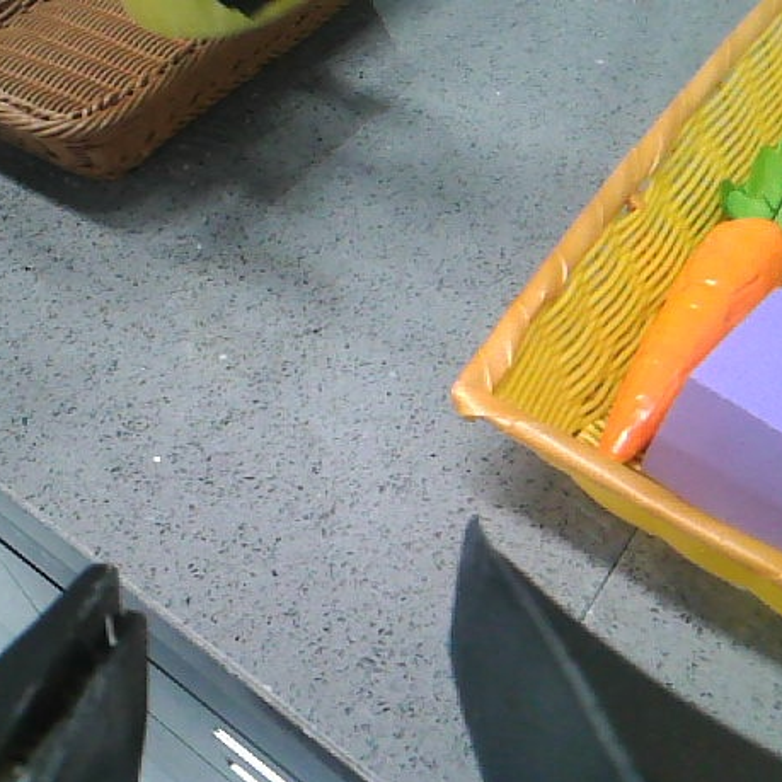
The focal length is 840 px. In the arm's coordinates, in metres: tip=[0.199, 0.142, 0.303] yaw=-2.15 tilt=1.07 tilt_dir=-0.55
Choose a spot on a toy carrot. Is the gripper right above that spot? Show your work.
Toy carrot: pixel (736, 264)
Going straight down, the gripper lands: below the image
Error right in the image ≈ 0.180 m
Error up in the image ≈ 0.217 m
Image right, in the arm's axes = (cos(yaw), sin(yaw)) = (cos(-2.15), sin(-2.15)) = (-0.547, -0.837)
Image up, in the arm's axes = (-sin(yaw), cos(yaw)) = (0.837, -0.547)
Move = error right · image right + error up · image up = 0.180 · (-0.547, -0.837) + 0.217 · (0.837, -0.547) = (0.083, -0.269) m
Target = tip + move = (0.199, 0.142) + (0.083, -0.269) = (0.282, -0.127) m
Length of the move = √(0.083² + (-0.269)²) = 0.282 m
Lined up (within 0.02 m)? 0.282 ≥ 0.02, so no
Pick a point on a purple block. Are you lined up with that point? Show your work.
Purple block: pixel (736, 447)
Going straight down, the gripper lands: below the image
Error right in the image ≈ 0.144 m
Error up in the image ≈ 0.120 m
Image right, in the arm's axes = (cos(yaw), sin(yaw)) = (cos(-2.15), sin(-2.15)) = (-0.547, -0.837)
Image up, in the arm's axes = (-sin(yaw), cos(yaw)) = (0.837, -0.547)
Move = error right · image right + error up · image up = 0.144 · (-0.547, -0.837) + 0.120 · (0.837, -0.547) = (0.022, -0.186) m
Target = tip + move = (0.199, 0.142) + (0.022, -0.186) = (0.221, -0.044) m
Length of the move = √(0.022² + (-0.186)²) = 0.187 m
Lined up (within 0.02 m)? 0.187 ≥ 0.02, so no
